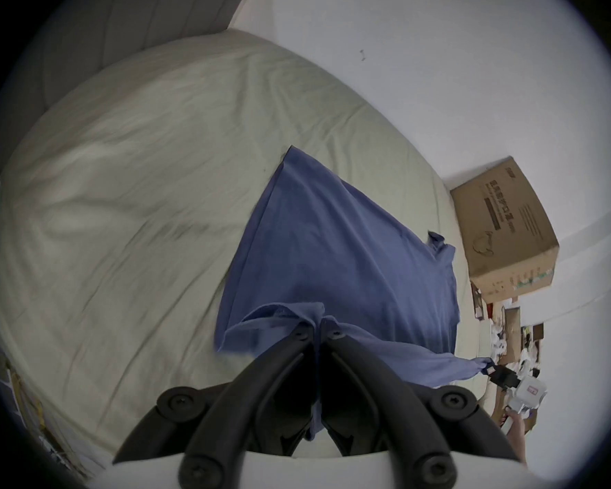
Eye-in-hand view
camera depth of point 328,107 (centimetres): 47.5
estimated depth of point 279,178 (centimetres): 28.3
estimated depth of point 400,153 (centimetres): 64.2
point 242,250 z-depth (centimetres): 22.3
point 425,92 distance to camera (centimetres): 58.5
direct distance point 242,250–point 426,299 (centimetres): 42.0
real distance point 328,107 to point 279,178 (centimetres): 37.1
